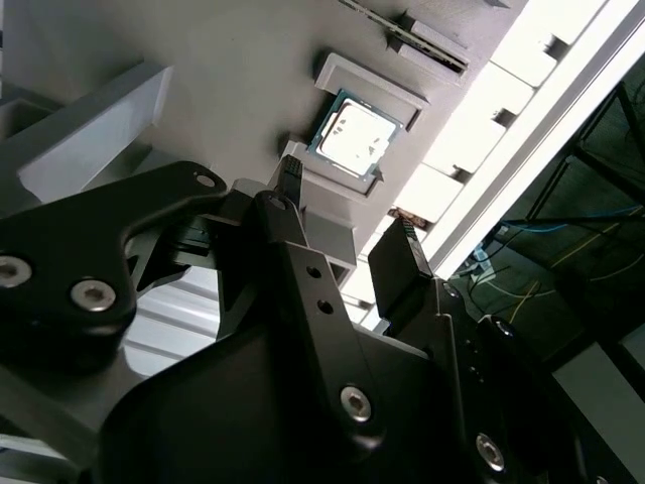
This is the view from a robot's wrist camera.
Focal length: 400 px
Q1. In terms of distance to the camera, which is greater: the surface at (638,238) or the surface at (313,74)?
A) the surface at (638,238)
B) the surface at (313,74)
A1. A) the surface at (638,238)

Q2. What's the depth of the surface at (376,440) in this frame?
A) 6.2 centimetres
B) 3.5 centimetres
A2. A) 6.2 centimetres

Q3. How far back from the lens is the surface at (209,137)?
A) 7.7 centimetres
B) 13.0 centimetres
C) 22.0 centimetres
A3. C) 22.0 centimetres

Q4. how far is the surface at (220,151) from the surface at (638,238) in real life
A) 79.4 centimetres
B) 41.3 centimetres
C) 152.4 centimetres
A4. C) 152.4 centimetres

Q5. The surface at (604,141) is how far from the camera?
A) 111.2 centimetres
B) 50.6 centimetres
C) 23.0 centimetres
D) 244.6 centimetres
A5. A) 111.2 centimetres

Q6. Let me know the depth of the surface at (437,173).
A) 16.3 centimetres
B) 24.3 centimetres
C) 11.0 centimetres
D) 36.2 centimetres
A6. B) 24.3 centimetres

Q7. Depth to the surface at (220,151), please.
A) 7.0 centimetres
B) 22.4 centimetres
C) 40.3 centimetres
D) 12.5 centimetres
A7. B) 22.4 centimetres

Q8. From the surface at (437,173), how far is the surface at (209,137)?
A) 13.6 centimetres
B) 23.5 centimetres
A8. A) 13.6 centimetres

